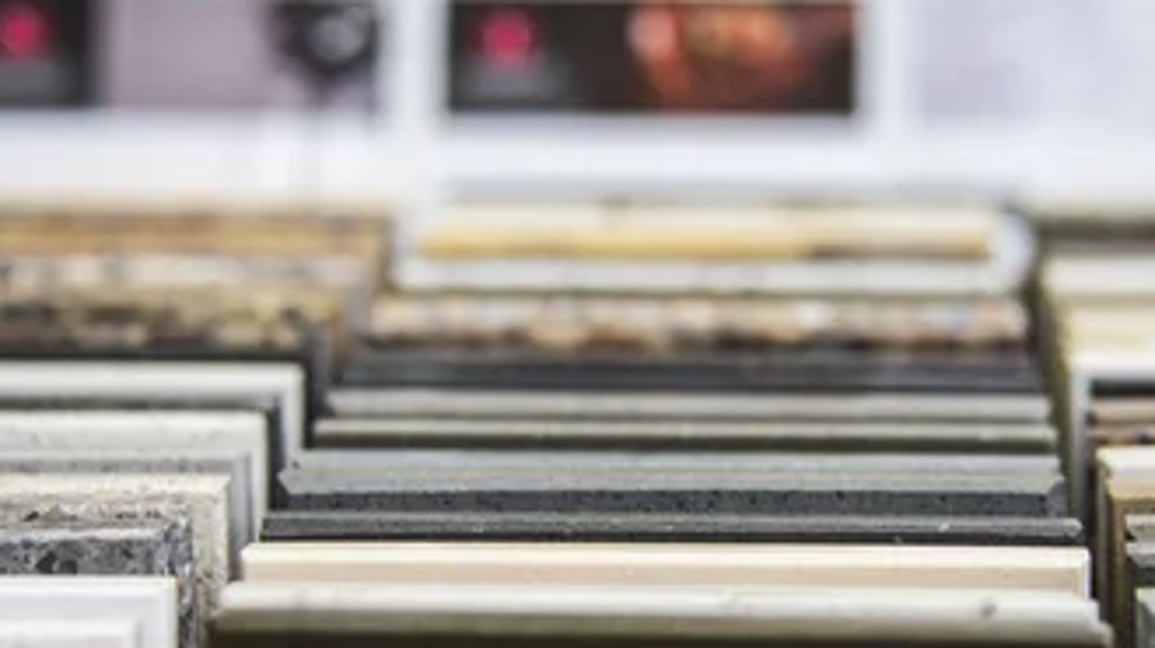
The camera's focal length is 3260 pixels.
Give me a length estimate for the grey stone sample at pixel (x=684, y=530). Answer in a sentence.
The estimate for the length of the grey stone sample at pixel (x=684, y=530) is 9.9 cm.

Length of the white marble sample at pixel (x=673, y=565)? Answer in a sentence.
Physically, the white marble sample at pixel (x=673, y=565) is about 9.9 cm in length.

From this vantage point, how far off is the white marble sample at pixel (x=673, y=565)? Answer in a sentence.
The camera is separated from the white marble sample at pixel (x=673, y=565) by 38.4 cm.

